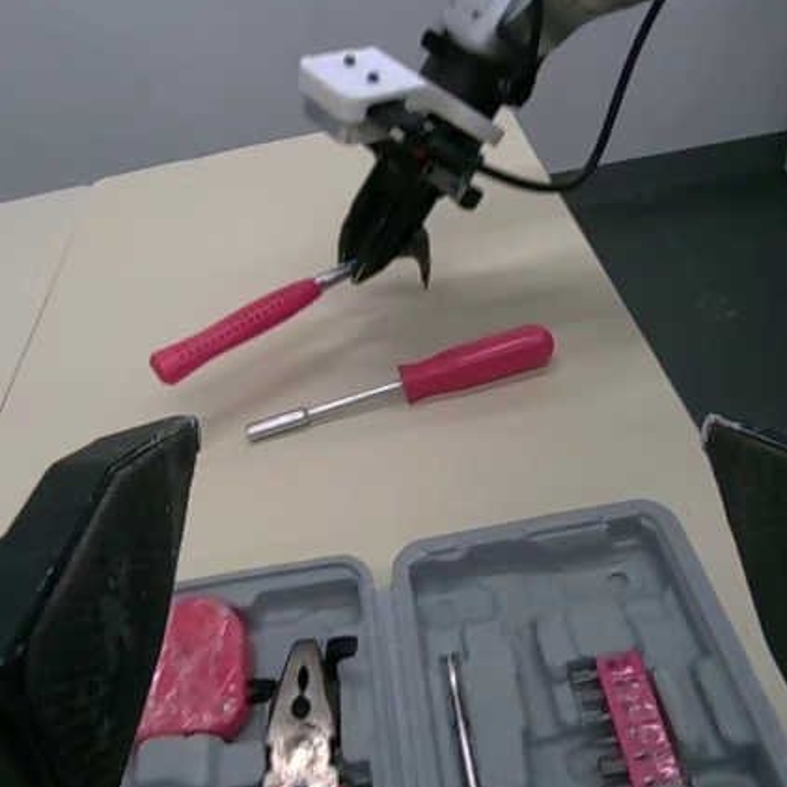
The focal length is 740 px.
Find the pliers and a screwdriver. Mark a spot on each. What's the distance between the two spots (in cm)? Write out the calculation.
Pliers: pixel (303, 778), depth ≈ 25.3 cm
Screwdriver: pixel (510, 353), depth ≈ 39.6 cm
Gap across the image ≈ 17.7 cm
Depth gap = 39.6 - 25.3 = 14.3 cm
Total distance = sqrt(gap across the image^2 + depth gap^2) = sqrt(17.7^2 + 14.3^2) = 22.8 cm
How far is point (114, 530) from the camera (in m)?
0.07
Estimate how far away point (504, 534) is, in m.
0.30
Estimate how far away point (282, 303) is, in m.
0.42
